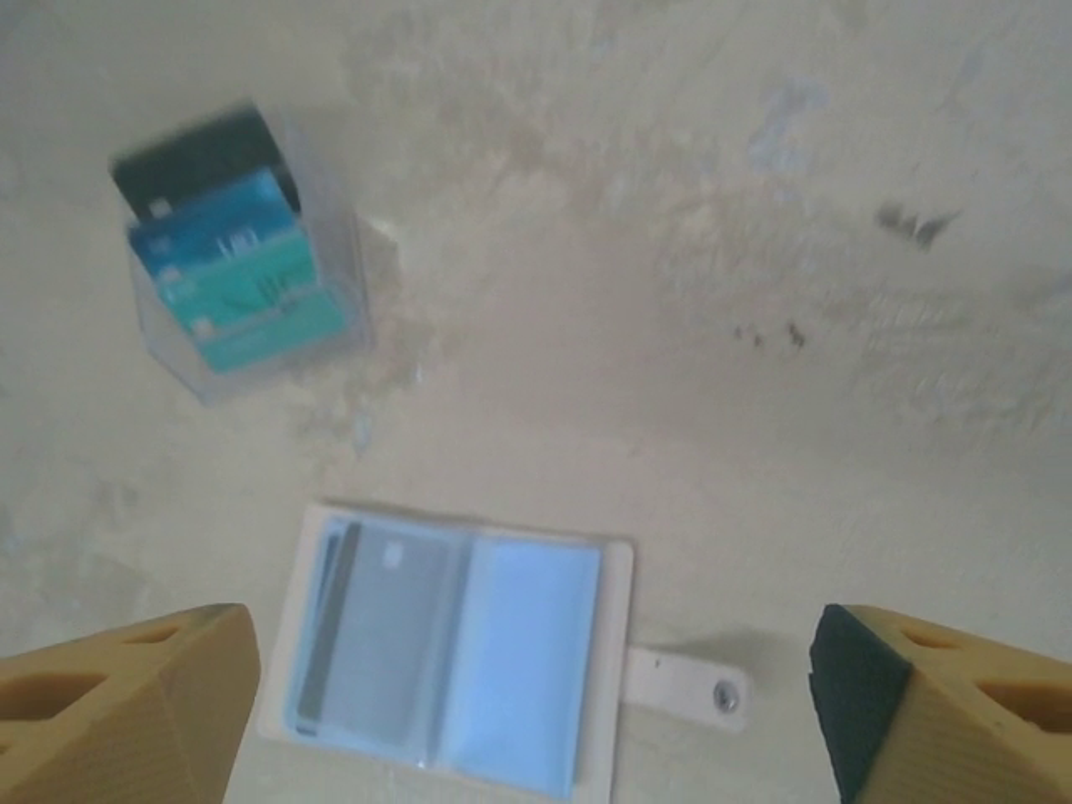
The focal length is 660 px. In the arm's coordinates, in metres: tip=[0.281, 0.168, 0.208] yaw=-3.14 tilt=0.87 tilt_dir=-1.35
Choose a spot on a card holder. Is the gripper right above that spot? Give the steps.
Card holder: pixel (453, 645)
Going straight down, the gripper lands at: (657, 649)
Error right in the image ≈ -0.088 m
Error up in the image ≈ 0.001 m
Image right, in the arm's axes = (cos(yaw), sin(yaw)) = (cos(-3.14), sin(-3.14)) = (-1.000, -0.002)
Image up, in the arm's axes = (-sin(yaw), cos(yaw)) = (0.002, -1.000)
Move = error right × image right + error up × image up = -0.088 × (-1.000, -0.002) + 0.001 × (0.002, -1.000) = (0.088, -0.001) m
Goal = tip + move = (0.281, 0.168) + (0.088, -0.001) = (0.369, 0.167) m
Length of the move = √(0.088² + (-0.001)²) = 0.088 m
Lined up (within 0.02 m)? 0.088 ≥ 0.02, so no
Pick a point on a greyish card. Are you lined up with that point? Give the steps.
Greyish card: pixel (382, 645)
Going straight down, the gripper lands at: (657, 649)
Error right in the image ≈ -0.121 m
Error up in the image ≈ 0.001 m
Image right, in the arm's axes = (cos(yaw), sin(yaw)) = (cos(-3.14), sin(-3.14)) = (-1.000, -0.002)
Image up, in the arm's axes = (-sin(yaw), cos(yaw)) = (0.002, -1.000)
Move = error right × image right + error up × image up = -0.121 × (-1.000, -0.002) + 0.001 × (0.002, -1.000) = (0.121, -0.001) m
Goal = tip + move = (0.281, 0.168) + (0.121, -0.001) = (0.402, 0.167) m
Length of the move = √(0.121² + (-0.001)²) = 0.121 m
Lined up (within 0.02 m)? 0.121 ≥ 0.02, so no
